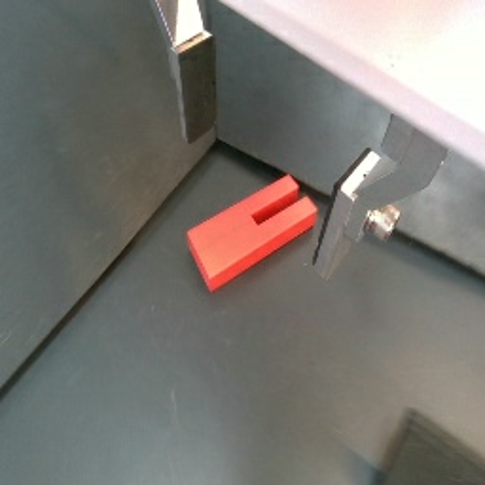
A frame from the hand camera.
- What is the true length of the block located at (239,235), not its size in pixels?
a. 101 mm
b. 71 mm
- a. 101 mm
- Camera-to-block located at (239,235) range?
a. 231 mm
b. 478 mm
- a. 231 mm
